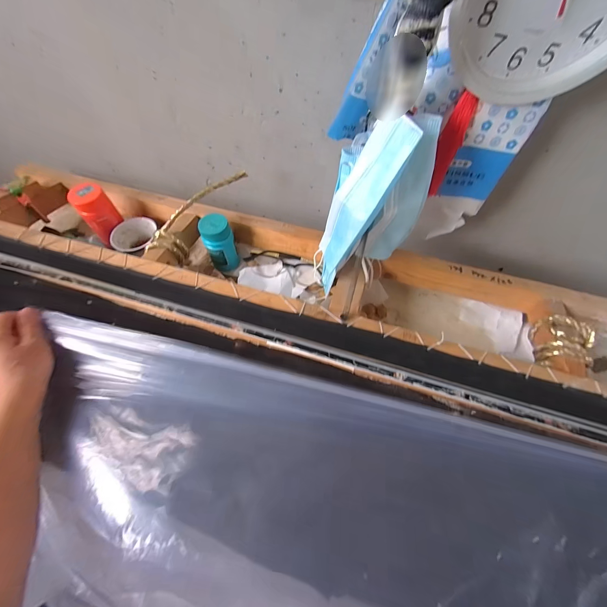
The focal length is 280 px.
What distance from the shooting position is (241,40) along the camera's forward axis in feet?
1.12

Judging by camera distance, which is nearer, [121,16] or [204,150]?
[121,16]

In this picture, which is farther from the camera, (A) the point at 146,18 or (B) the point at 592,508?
(A) the point at 146,18

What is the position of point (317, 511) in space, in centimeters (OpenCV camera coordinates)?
(1.8, 26.4, 35.2)

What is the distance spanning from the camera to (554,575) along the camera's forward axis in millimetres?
253

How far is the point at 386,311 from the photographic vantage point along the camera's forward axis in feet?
1.45

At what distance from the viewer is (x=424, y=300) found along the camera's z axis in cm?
45.8

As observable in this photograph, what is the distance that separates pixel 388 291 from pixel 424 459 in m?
0.24

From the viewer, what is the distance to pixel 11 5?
0.37 m

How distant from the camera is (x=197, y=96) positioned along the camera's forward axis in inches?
16.12

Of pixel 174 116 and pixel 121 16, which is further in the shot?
pixel 174 116

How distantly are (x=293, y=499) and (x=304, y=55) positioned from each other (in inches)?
22.11

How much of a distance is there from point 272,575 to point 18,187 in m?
0.66

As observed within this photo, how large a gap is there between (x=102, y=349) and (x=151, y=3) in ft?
1.42

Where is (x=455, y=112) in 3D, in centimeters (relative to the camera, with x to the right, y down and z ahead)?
(15.7, -19.8, 28.8)

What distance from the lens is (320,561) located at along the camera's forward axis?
32.6 centimetres

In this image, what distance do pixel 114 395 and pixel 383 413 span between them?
35.2cm

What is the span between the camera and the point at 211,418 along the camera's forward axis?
362 millimetres

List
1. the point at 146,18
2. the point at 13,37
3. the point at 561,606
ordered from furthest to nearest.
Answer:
the point at 13,37 → the point at 146,18 → the point at 561,606

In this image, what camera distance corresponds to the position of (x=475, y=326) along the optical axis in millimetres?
431

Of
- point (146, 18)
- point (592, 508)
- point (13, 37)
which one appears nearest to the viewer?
point (592, 508)

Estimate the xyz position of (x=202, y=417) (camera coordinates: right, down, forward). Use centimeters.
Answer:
(-13.0, 14.6, 35.6)

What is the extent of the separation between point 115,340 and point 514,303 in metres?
0.57
